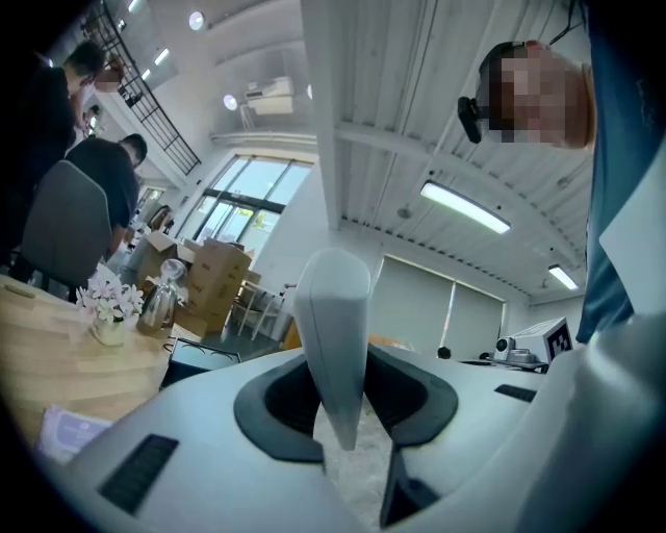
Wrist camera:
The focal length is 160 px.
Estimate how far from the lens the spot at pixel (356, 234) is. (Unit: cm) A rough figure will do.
about 313 cm

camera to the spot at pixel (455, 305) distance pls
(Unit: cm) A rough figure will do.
about 286 cm

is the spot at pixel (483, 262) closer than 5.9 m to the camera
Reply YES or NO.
YES

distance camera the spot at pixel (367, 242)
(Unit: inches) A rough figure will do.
about 122 in

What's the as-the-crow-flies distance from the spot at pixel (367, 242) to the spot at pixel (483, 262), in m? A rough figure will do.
about 2.46 m

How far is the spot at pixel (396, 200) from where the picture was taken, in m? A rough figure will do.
about 2.17 m

